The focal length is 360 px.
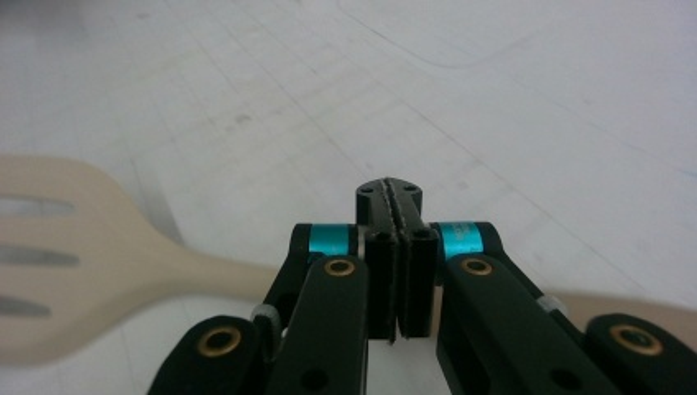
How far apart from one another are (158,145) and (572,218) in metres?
0.209

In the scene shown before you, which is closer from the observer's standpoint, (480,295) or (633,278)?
(480,295)

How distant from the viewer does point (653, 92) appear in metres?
0.182

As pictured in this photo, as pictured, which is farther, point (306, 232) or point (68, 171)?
point (68, 171)

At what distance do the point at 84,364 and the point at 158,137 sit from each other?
0.121 meters

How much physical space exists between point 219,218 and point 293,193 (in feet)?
0.117

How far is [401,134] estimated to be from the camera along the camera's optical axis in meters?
0.184

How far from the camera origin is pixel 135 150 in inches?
7.84

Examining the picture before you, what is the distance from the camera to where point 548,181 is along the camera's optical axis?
15.7cm

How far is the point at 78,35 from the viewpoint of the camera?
0.967 ft

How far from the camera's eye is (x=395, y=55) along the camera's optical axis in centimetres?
22.7

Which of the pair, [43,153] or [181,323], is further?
[43,153]

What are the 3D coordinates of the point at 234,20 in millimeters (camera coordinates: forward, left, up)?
(279, 90, 138)

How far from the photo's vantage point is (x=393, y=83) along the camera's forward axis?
0.687 feet

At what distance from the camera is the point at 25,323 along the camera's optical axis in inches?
5.53

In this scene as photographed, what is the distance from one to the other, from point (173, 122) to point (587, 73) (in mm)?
238

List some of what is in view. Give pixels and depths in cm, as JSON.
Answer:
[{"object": "spatula", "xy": [74, 247], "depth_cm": 15.2}]

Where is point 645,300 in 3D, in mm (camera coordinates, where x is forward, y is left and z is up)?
(122, -102, -36)
